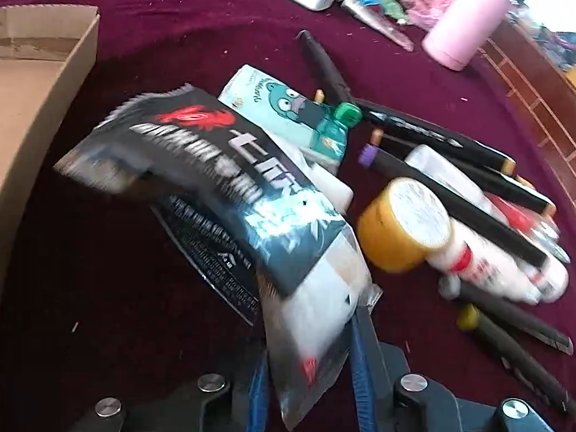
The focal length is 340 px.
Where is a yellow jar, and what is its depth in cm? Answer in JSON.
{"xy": [405, 225], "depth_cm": 15.3}
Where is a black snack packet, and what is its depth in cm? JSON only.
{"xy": [218, 189], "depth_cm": 9.7}
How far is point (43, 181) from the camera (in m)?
0.123
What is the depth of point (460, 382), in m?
0.159
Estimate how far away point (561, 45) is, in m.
0.740
